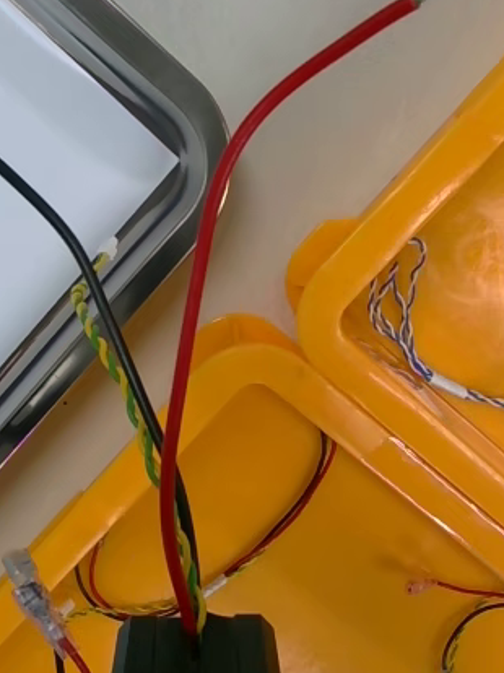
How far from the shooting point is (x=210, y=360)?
218mm

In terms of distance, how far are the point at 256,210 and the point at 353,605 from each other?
20.7 centimetres

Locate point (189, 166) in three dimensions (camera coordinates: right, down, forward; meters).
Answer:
(-0.024, -0.066, 0.247)

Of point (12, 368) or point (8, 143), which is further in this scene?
point (12, 368)

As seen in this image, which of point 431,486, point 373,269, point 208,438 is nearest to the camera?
point 373,269

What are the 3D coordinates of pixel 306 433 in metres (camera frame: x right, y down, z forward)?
(0.025, 0.045, 0.302)

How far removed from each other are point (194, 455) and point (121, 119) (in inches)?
5.99

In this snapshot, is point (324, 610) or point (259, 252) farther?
point (324, 610)

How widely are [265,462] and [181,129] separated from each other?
15.5 centimetres

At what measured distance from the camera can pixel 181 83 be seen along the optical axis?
0.221 meters

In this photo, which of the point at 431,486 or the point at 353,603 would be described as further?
the point at 353,603

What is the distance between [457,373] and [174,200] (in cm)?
15.1

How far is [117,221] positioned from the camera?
0.854ft

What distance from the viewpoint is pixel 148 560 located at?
1.030 feet

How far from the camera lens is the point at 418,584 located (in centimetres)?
33.0

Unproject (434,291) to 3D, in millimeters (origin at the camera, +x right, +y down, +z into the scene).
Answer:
(80, -20, 288)

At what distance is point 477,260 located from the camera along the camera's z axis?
28.6 centimetres

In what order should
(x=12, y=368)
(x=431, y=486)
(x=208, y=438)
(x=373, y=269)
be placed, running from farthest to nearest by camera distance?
(x=208, y=438), (x=12, y=368), (x=431, y=486), (x=373, y=269)

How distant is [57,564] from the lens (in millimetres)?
236

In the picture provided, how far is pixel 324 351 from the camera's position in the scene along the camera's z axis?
8.71 inches

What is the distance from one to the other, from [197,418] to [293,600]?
0.510ft

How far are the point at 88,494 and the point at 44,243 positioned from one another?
0.105m

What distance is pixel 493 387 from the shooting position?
306mm
